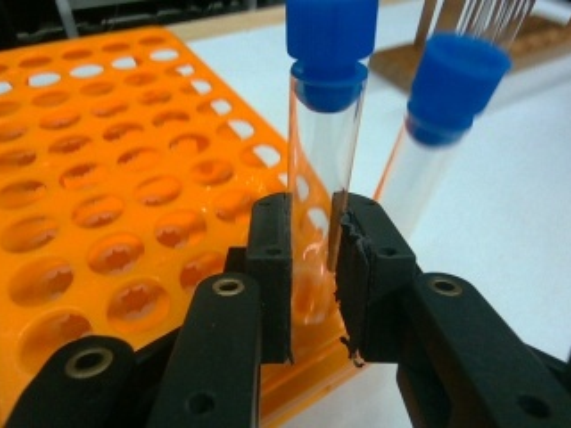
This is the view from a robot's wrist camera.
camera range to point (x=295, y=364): 4 in
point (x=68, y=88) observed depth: 8 in
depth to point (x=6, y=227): 5 in
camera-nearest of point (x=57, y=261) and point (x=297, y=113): point (x=297, y=113)
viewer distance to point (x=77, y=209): 5 in
